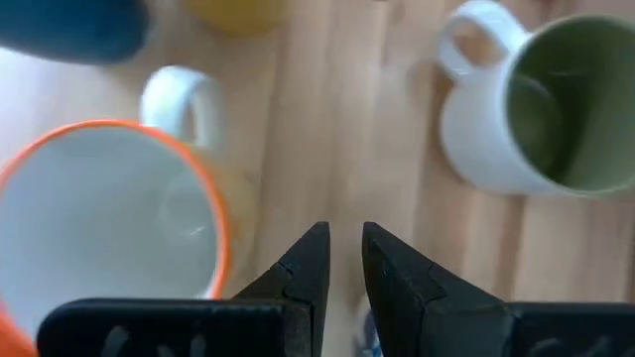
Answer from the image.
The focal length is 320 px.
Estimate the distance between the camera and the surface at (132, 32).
Roughly 188 millimeters from the viewpoint.

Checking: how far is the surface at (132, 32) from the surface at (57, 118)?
They're about 81 millimeters apart.

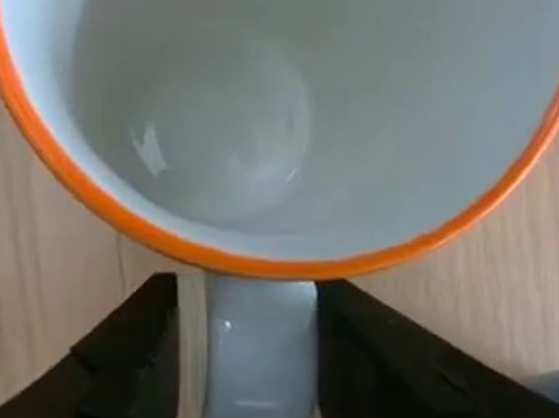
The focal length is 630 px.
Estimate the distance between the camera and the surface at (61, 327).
Roughly 215 millimeters from the viewpoint.

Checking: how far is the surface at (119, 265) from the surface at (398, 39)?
They're about 139 millimeters apart.

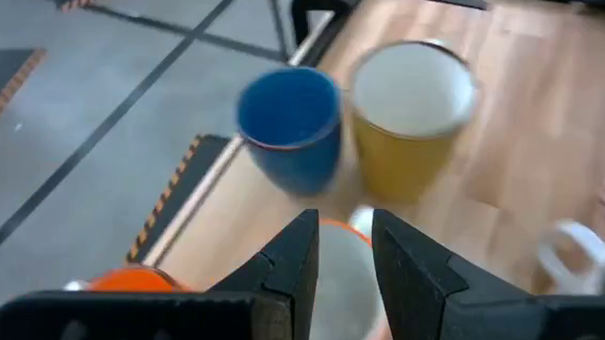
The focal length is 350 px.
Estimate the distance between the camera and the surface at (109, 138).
Roughly 1691 millimeters from the viewpoint.

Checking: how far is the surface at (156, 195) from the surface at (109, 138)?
They're about 471 millimeters apart.

